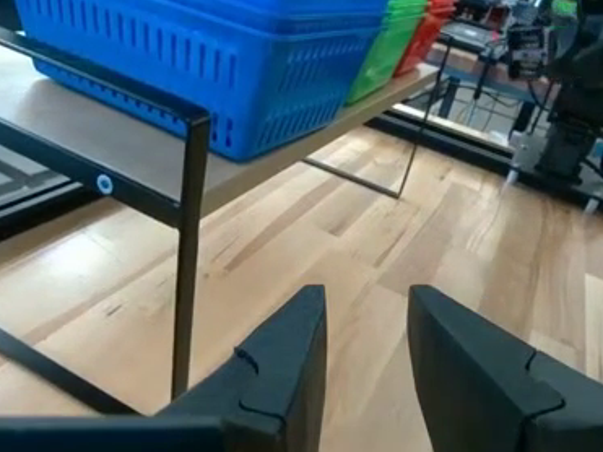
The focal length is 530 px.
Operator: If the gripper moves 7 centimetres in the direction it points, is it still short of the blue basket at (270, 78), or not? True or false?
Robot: True.
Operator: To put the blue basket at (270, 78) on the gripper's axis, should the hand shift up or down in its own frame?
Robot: Up.
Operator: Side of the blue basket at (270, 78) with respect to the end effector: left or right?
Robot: left
